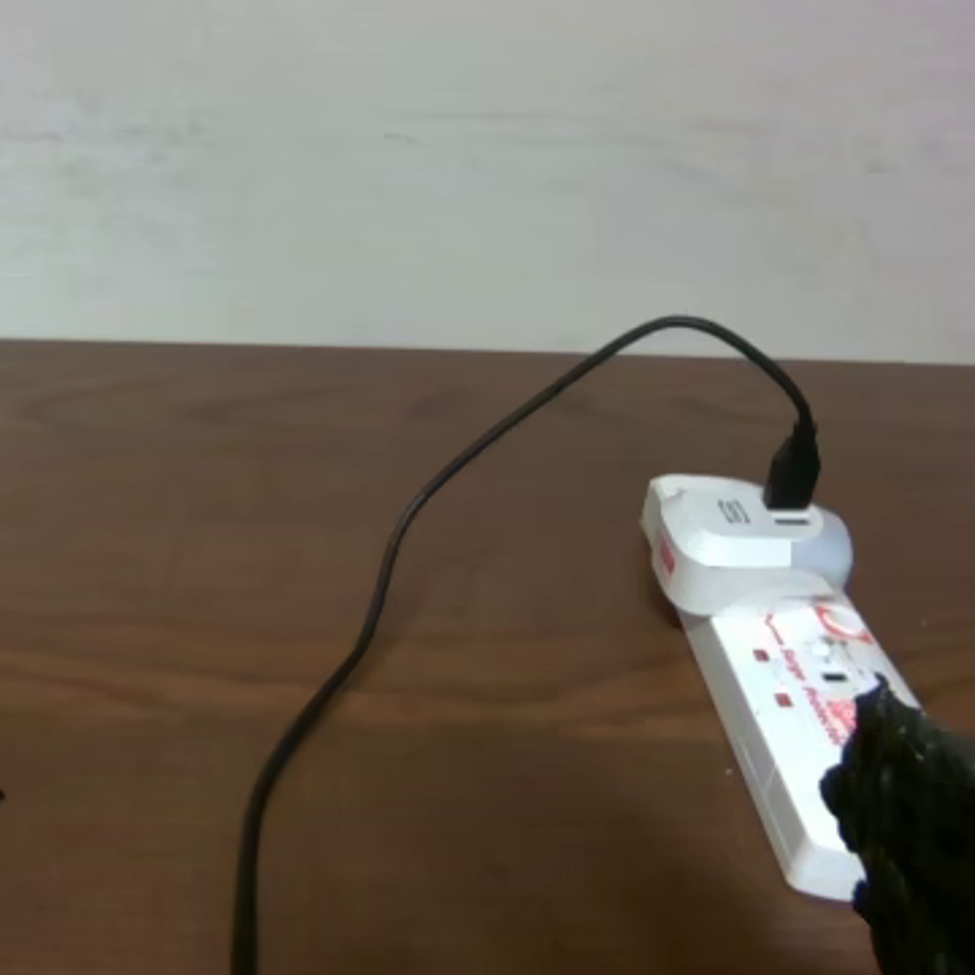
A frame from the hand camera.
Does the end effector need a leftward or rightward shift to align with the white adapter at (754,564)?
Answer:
Looks like right.
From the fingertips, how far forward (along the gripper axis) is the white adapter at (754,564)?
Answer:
About 8.7 inches.
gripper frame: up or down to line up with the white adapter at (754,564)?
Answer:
Move down.
